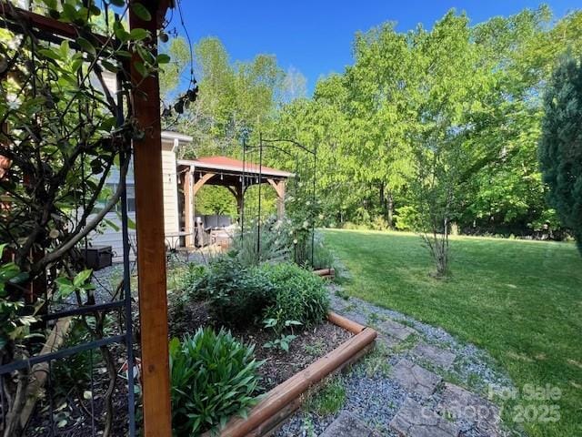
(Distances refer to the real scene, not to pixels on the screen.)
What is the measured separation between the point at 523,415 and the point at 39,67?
3024 mm

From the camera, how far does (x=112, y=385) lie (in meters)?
1.08

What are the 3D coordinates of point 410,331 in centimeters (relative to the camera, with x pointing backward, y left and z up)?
(-280, -122, -115)

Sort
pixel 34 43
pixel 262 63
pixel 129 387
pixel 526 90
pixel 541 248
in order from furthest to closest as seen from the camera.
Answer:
1. pixel 262 63
2. pixel 526 90
3. pixel 541 248
4. pixel 129 387
5. pixel 34 43

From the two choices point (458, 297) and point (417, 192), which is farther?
point (417, 192)

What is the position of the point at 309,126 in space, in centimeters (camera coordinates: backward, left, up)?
(-1523, -103, 512)

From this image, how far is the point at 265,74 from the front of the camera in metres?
16.1

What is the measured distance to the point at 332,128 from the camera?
15.1m

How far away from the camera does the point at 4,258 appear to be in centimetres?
135

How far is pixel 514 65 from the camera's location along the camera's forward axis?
11.5m

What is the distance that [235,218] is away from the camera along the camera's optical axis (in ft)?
19.9

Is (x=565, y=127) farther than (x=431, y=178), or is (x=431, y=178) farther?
(x=431, y=178)

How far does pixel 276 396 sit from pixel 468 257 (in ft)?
21.1

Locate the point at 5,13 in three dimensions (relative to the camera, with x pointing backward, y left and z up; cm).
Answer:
(-79, 82, 59)

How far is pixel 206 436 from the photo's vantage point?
1306 millimetres

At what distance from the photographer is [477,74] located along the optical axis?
1155cm

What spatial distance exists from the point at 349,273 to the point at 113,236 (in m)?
4.91

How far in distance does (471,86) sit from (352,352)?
13.2m

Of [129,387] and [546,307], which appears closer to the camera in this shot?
[129,387]

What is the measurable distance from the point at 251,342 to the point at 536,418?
1.96 metres

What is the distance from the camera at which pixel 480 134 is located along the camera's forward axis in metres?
12.3

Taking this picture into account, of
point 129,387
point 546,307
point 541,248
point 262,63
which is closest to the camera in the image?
point 129,387

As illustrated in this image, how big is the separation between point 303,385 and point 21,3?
233 centimetres
